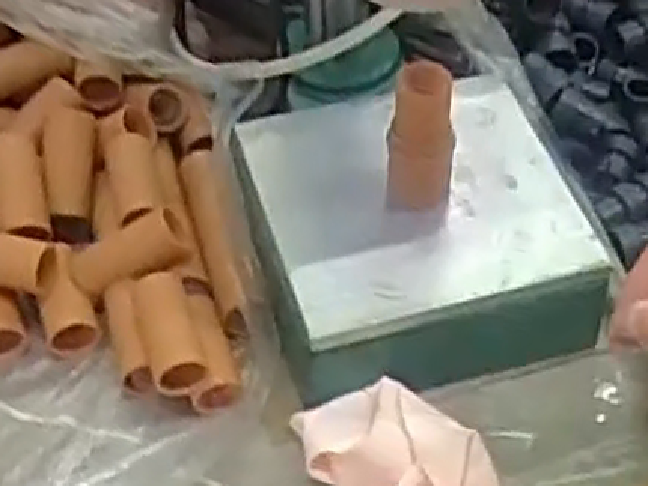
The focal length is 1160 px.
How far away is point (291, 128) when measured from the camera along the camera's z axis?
19.13 inches

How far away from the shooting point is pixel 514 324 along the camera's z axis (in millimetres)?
453

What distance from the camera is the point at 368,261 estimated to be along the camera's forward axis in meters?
0.443

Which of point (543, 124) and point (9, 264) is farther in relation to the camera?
point (543, 124)

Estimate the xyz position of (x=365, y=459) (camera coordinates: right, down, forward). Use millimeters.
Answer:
(15, 78, 415)

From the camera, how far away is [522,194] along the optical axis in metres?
0.465

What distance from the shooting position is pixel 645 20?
56.2 cm

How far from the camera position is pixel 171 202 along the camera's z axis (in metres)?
0.518

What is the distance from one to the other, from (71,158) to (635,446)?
0.260 metres

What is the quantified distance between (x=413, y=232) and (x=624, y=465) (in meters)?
0.122

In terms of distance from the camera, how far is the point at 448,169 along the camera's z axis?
451mm

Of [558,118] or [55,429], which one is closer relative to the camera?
[55,429]

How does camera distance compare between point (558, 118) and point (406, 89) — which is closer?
point (406, 89)

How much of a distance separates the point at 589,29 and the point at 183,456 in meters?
0.285

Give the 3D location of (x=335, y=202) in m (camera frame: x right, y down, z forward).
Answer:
(0.005, -0.016, 0.473)

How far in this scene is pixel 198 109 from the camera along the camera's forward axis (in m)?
0.538

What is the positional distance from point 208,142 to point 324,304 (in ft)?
0.418

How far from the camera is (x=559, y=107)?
52.3 cm

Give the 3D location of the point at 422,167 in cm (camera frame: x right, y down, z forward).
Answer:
(3.8, -2.9, 45.0)

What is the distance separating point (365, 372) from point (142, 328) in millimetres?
87

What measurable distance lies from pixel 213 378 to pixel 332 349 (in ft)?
0.164
